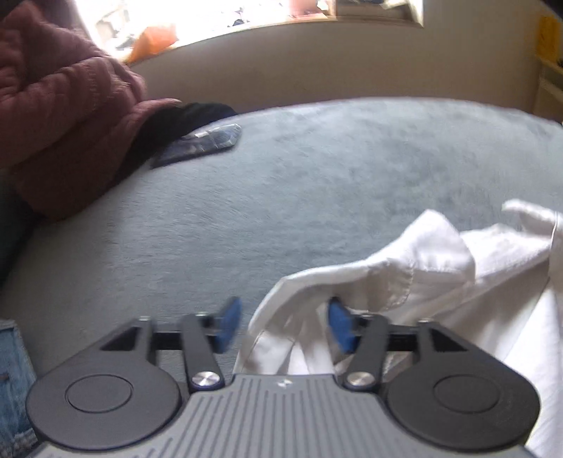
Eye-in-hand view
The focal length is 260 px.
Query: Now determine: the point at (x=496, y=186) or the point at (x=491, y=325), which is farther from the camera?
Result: The point at (x=496, y=186).
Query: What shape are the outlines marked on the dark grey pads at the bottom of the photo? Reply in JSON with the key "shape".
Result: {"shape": "oval"}
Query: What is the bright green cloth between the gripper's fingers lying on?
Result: The cloth is white; it's on a grey surface.
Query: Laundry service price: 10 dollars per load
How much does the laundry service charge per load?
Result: The laundry service charges 10 dollars per load.
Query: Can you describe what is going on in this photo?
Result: A dark grey gripper with blue tips is positioned over a crumpled white cloth on a grey surface. A maroon quilted sleeve with a dark end reaches in at the upper left, near a small dark slab, and some blue denim shows at the lower left edge.
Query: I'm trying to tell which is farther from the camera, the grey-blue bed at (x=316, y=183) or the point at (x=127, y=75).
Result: The point at (x=127, y=75).
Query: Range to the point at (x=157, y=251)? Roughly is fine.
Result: ~25 centimeters.
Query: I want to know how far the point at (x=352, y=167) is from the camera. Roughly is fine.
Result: ~29 centimeters.
